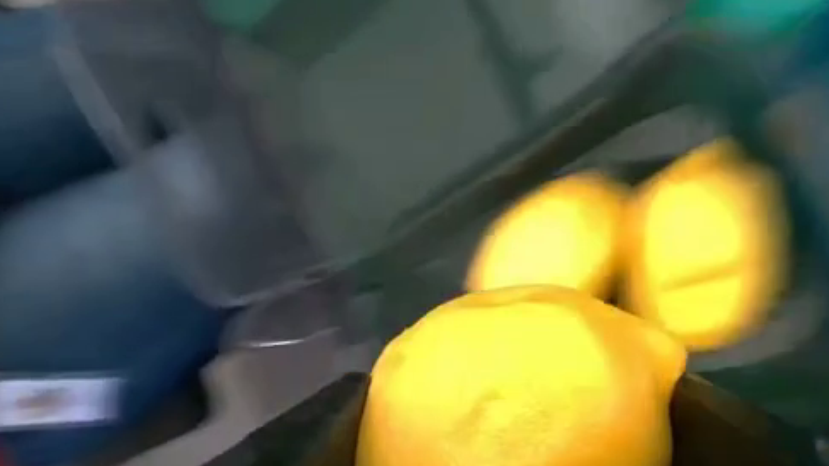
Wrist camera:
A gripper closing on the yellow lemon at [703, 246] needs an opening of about 5 centimetres.
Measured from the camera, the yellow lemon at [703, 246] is 18 centimetres away.
